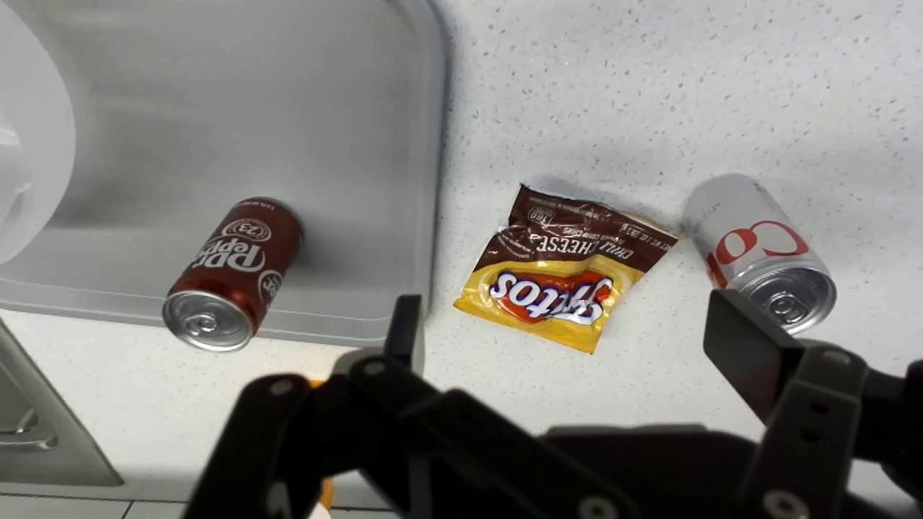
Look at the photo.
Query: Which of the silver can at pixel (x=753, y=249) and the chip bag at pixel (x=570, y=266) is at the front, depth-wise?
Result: the silver can
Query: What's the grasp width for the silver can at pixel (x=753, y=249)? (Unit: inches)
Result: My estimate is 2.1 inches.
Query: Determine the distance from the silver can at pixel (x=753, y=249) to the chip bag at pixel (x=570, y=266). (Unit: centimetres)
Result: Best guess: 12.0 centimetres.
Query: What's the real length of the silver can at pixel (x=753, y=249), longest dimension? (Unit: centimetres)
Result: That's around 11.4 centimetres.
